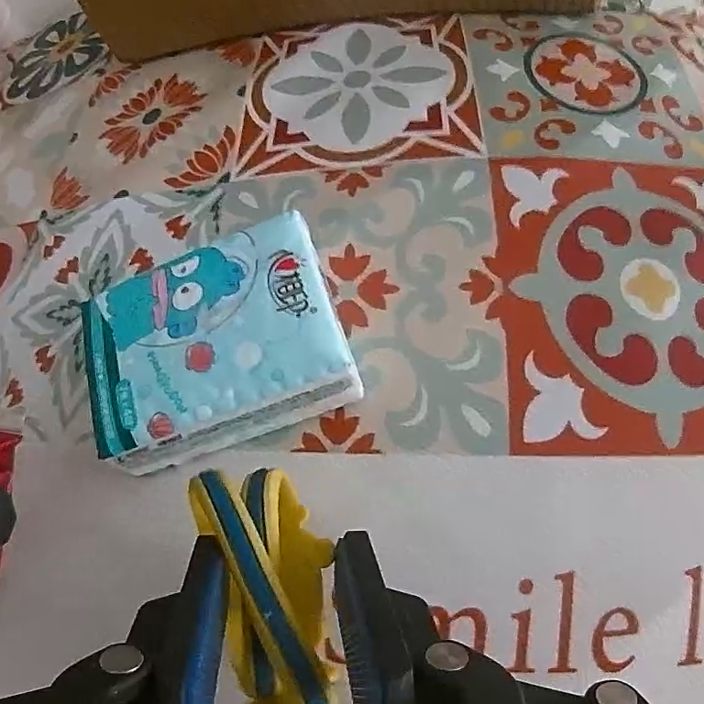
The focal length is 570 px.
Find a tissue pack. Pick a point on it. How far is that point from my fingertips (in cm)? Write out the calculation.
Where the fingertips would meet: at (283, 560), depth ≈ 12.9 cm
Tissue pack: at (216, 343), depth ≈ 14.0 cm
Forward = object depth − fingertip depth = 14.0 − 12.9 = 1.1 cm
Right of the fingertips ≈ -1.7 cm
Down from the fingertips ≈ -5.2 cm
Distance = √(forward² + right² + down²) = √(1.1² + (-1.7)² + (-5.2)²) = 5.6 cm
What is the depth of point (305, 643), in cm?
10.1
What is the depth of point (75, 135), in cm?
24.0
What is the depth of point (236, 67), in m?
0.219
